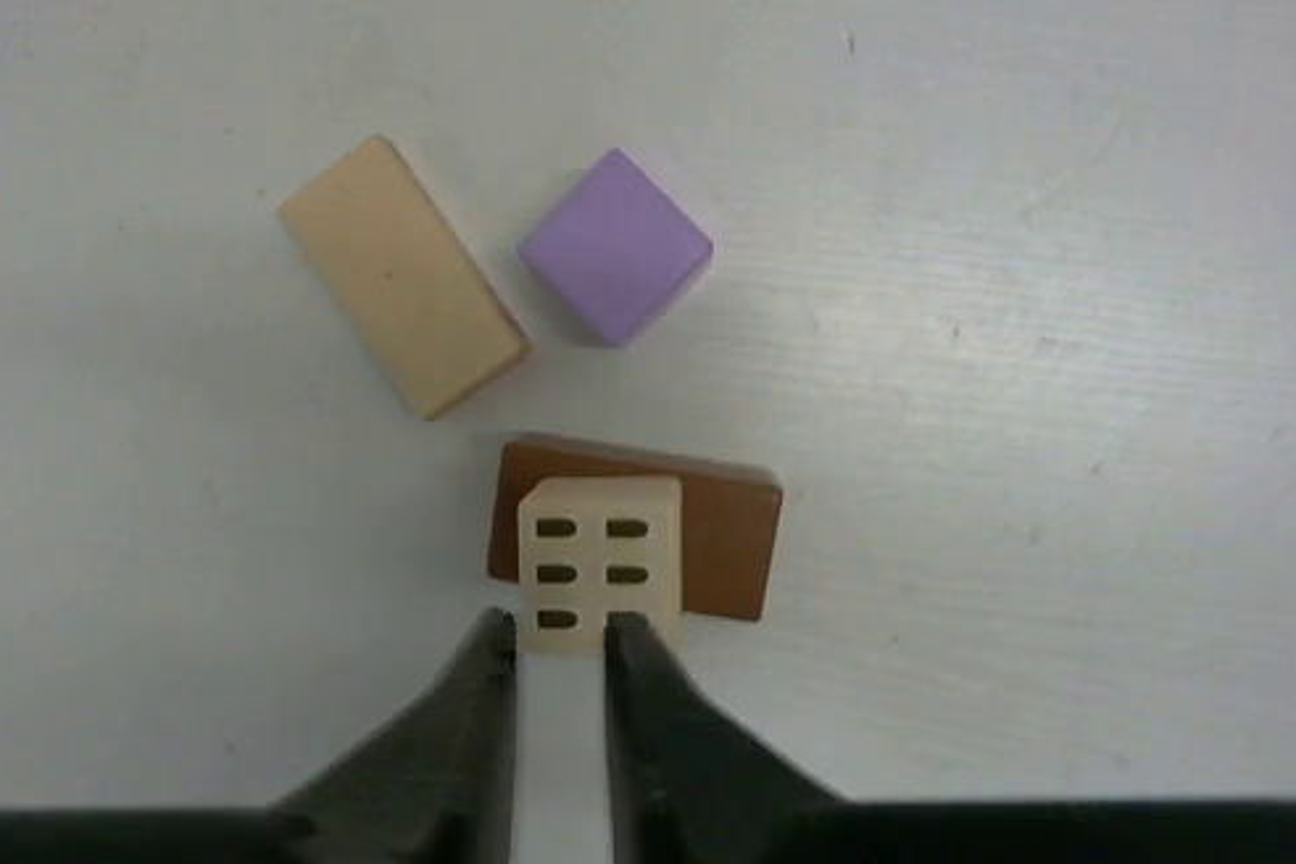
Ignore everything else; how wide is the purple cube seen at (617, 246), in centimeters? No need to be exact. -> Around 3 cm
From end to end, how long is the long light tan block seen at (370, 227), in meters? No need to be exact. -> Around 0.06 m
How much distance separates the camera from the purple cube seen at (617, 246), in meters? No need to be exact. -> Around 0.21 m
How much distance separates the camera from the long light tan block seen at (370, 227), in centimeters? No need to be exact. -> Around 23 cm
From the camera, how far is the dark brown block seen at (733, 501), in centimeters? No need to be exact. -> Around 21 cm
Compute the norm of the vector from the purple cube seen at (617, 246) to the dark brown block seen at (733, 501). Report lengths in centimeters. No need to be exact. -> Around 6 cm
